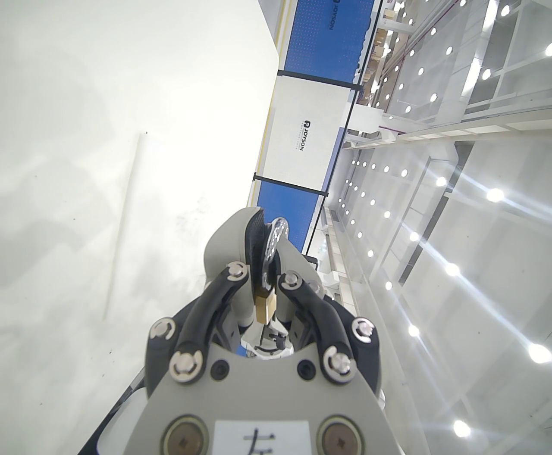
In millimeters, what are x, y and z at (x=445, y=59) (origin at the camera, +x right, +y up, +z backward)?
(4914, 4672, -5168)

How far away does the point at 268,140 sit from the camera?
3.070m

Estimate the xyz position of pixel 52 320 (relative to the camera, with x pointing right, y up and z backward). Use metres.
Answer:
(-0.174, -0.075, -0.152)

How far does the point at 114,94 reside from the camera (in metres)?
0.149

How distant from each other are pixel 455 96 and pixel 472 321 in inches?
207.55

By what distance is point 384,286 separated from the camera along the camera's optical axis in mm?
6199

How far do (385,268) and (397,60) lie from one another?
7.463m

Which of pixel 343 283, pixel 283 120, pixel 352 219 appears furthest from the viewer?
pixel 352 219

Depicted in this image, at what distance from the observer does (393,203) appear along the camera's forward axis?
21.768 feet

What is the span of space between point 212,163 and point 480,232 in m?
5.938

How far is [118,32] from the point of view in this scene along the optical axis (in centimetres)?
13.3

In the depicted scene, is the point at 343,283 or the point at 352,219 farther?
the point at 352,219

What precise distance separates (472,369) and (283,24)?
6.559 m

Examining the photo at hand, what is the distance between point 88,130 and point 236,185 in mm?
368

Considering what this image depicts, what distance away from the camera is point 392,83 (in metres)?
7.350

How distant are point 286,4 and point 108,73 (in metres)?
3.376

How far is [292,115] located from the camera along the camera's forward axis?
284.6cm

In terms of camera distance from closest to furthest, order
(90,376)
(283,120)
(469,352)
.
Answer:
1. (90,376)
2. (283,120)
3. (469,352)

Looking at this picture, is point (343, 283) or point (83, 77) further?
point (343, 283)

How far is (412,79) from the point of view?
20.749ft

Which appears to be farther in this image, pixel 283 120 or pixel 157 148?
pixel 283 120

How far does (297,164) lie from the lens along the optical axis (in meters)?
3.069

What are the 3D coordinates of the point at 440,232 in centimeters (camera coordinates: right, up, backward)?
(432.5, -13.9, -503.2)
